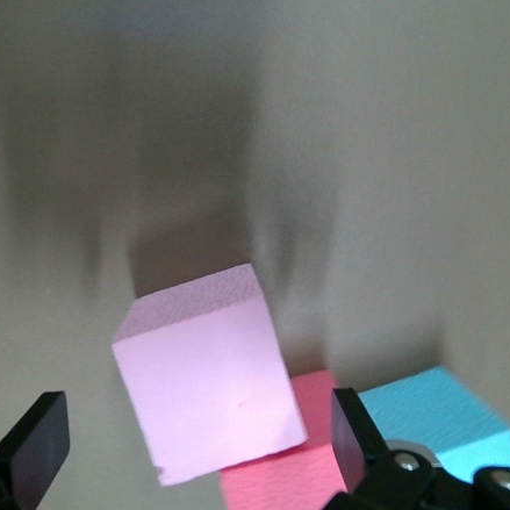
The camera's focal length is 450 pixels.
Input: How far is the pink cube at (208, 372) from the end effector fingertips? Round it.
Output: About 1 centimetre
